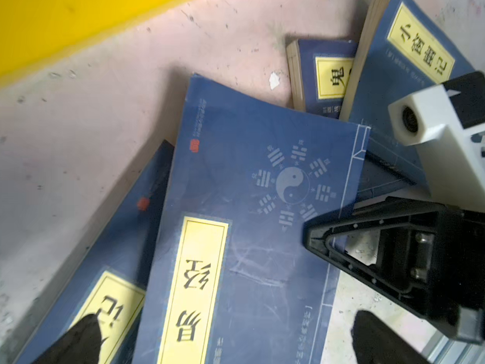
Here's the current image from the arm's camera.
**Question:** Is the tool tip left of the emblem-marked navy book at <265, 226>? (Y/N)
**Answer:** Y

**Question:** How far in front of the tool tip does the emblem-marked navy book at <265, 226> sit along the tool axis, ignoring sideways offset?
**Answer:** 75 mm

